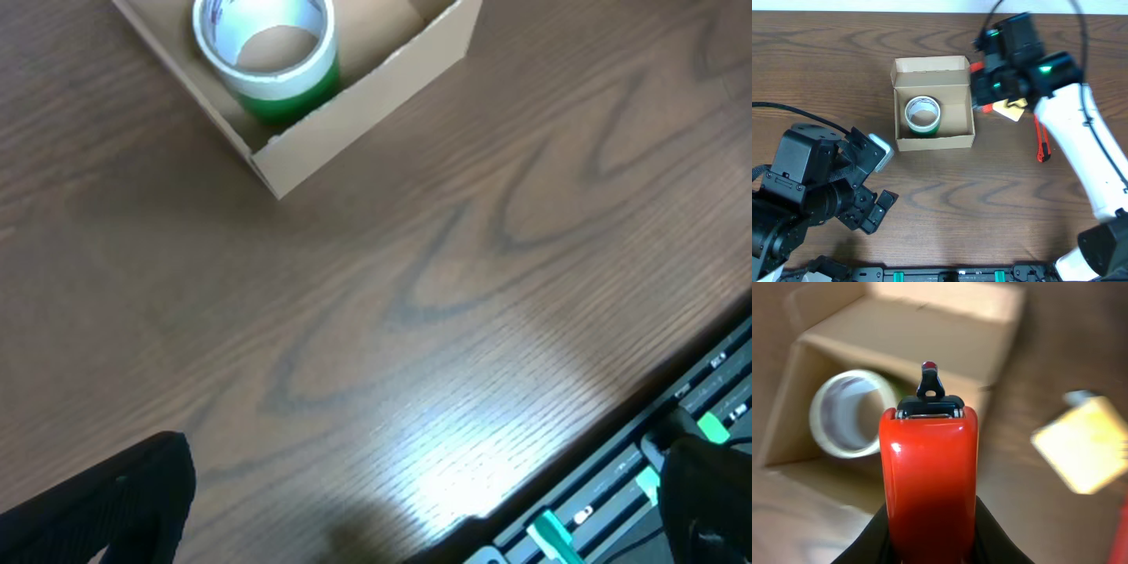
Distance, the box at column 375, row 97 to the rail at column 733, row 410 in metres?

Roughly 0.351 metres

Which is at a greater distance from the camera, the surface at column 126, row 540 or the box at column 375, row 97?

The box at column 375, row 97

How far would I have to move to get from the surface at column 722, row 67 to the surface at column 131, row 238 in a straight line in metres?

Roughly 0.502 metres

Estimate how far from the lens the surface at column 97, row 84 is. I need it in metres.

Roughly 0.409 metres

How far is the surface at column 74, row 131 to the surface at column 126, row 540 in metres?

Roughly 0.402 metres

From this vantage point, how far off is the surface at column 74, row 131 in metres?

Roughly 0.405 metres

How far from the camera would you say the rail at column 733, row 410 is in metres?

Roughly 0.358 metres

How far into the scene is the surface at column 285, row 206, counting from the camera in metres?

Roughly 0.397 metres

